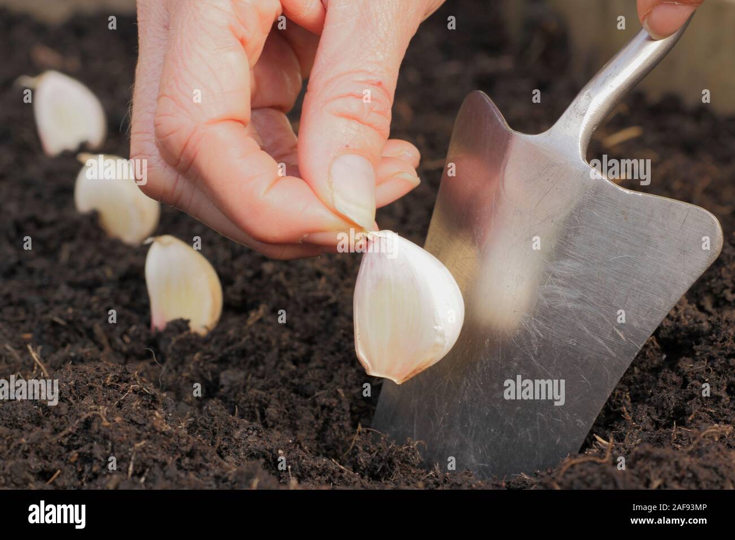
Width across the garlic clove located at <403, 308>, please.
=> 26 millimetres
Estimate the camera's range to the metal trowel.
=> 282 millimetres
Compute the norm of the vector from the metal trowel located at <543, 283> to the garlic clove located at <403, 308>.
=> 35 millimetres
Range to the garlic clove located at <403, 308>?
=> 278 millimetres
